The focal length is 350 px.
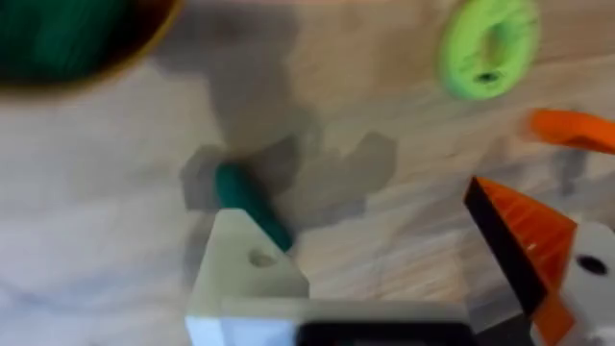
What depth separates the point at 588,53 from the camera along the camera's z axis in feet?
1.231

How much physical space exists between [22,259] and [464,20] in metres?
0.377

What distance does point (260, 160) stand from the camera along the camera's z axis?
280mm

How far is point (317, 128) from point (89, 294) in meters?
0.214

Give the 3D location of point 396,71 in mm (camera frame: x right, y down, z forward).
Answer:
(79, -90, 300)

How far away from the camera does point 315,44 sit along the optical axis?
0.883 ft

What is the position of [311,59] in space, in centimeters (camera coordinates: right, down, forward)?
(0.5, -9.1, 27.2)

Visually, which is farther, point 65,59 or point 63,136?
point 63,136

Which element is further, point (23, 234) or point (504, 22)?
point (504, 22)

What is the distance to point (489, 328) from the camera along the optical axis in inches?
17.24

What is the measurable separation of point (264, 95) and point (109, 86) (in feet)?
0.343

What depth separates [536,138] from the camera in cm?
38.6

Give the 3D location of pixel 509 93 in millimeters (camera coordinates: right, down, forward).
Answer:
(207, -84, 354)

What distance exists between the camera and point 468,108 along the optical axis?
1.115 ft

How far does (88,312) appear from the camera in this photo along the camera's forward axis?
0.857 feet

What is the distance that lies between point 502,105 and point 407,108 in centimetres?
11.4

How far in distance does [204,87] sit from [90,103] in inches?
2.87

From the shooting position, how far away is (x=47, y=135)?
225 mm

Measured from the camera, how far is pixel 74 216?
24.3cm

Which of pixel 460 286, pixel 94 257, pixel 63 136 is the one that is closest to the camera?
pixel 63 136

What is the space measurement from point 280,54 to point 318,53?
31 millimetres

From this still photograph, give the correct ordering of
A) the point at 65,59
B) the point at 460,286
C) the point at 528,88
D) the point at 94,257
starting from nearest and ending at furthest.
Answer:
1. the point at 65,59
2. the point at 94,257
3. the point at 528,88
4. the point at 460,286

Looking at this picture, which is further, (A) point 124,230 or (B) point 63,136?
(A) point 124,230
